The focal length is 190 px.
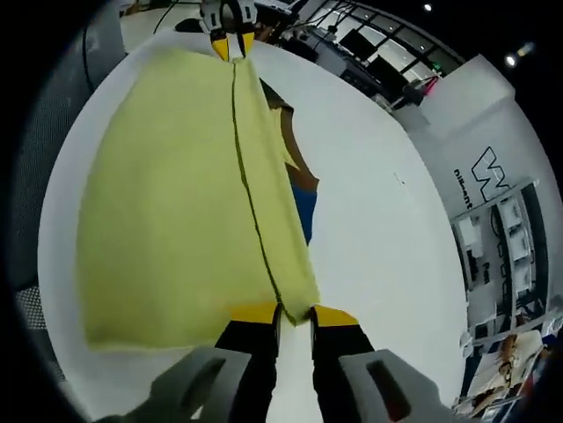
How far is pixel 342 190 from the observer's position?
21.6cm

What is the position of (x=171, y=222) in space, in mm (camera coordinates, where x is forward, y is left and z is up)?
(98, 75, -1)

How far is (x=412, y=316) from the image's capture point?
21.4 centimetres

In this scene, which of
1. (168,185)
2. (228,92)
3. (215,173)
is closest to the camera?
(168,185)

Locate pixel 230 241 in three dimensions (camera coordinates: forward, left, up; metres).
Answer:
(0.117, 0.041, -0.014)

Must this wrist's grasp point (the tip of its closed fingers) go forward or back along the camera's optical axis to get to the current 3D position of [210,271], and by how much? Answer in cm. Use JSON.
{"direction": "back", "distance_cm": 2.5}

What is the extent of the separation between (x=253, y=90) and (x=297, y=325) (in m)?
0.263

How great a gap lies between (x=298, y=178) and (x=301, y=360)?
162mm

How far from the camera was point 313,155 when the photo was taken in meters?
0.212

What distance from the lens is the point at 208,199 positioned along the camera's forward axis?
0.389 ft

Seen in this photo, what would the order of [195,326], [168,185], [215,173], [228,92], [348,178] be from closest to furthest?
[195,326] → [168,185] → [215,173] → [228,92] → [348,178]

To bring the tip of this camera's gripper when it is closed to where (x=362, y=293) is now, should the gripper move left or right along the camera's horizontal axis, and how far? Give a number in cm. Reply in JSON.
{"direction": "right", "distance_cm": 6.1}

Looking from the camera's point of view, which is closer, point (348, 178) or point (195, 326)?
point (195, 326)

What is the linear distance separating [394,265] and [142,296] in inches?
10.73

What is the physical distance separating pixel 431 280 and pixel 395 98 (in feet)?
8.738

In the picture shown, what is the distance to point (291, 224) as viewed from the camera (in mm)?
146

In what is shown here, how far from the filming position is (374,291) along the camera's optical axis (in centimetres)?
18.4

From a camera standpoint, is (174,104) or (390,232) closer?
(174,104)

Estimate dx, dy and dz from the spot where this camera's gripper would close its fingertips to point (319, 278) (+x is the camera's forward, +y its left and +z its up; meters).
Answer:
(0.022, -0.011, 0.007)

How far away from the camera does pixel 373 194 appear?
0.853ft

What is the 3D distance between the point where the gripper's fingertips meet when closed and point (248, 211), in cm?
7.6

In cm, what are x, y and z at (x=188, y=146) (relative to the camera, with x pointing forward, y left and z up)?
(12.4, 8.4, 5.9)

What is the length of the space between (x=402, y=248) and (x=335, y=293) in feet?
0.562

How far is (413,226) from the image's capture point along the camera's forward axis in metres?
0.319

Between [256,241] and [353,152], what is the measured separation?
0.230 meters

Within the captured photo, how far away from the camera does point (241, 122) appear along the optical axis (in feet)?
0.538
